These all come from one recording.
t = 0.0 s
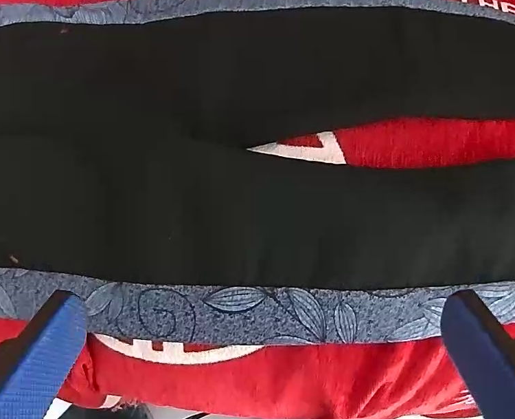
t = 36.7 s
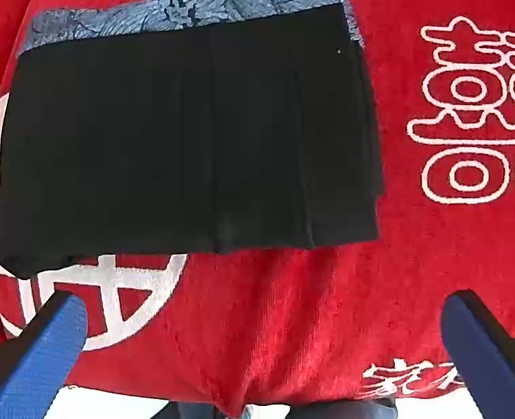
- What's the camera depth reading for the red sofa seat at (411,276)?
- 31.7 cm
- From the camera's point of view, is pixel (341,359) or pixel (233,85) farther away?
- Pixel (341,359)
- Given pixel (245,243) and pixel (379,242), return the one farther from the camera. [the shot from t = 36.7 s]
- Pixel (379,242)
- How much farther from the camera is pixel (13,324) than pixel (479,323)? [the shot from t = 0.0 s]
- 27.5 cm
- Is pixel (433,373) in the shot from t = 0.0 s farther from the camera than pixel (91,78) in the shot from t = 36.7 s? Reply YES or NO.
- YES
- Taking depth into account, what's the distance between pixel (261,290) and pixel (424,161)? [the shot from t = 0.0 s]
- 19.0 cm
